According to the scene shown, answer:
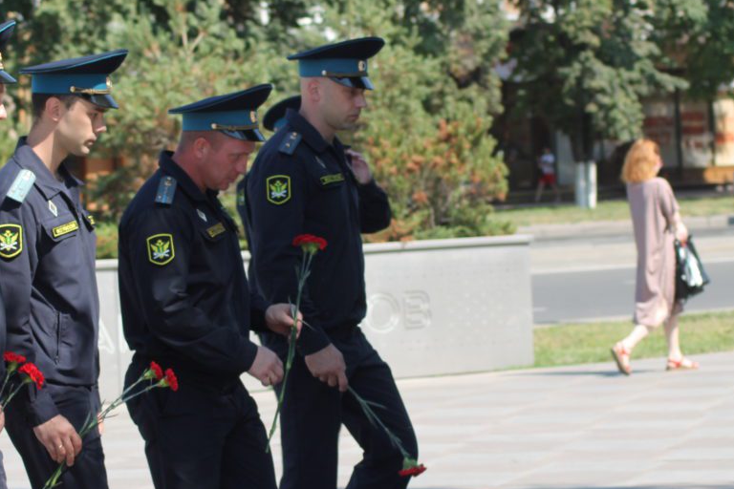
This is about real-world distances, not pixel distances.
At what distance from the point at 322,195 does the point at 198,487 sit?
1.48 metres

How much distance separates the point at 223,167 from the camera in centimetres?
993

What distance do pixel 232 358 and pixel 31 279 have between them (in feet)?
2.51

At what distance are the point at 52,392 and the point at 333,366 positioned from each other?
1.26m

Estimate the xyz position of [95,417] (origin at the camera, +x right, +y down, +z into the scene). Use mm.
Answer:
(-808, 515, 9176)

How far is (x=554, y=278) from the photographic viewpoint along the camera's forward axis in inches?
1721

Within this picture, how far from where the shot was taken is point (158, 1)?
35.9 meters

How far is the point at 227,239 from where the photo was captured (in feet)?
32.4

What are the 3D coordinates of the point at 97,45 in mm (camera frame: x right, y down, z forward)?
(-5146, -3798, 58946)

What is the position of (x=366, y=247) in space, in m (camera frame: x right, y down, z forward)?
(0.00, 0.03, 24.49)

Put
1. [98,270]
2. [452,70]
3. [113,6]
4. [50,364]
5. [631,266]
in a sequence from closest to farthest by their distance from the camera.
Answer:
1. [50,364]
2. [98,270]
3. [631,266]
4. [113,6]
5. [452,70]

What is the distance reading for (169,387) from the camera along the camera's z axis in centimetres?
934

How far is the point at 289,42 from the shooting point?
2607 inches

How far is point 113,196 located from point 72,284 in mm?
23204

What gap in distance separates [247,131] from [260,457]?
1.05 meters

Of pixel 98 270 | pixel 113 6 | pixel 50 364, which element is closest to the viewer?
pixel 50 364

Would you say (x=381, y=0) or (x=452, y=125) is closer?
(x=452, y=125)

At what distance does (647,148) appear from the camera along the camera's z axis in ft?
78.9

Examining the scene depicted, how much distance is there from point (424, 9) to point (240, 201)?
63923mm

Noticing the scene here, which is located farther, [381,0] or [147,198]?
[381,0]

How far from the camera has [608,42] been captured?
79.4m

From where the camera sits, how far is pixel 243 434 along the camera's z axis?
9.86 meters

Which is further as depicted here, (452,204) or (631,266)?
(631,266)
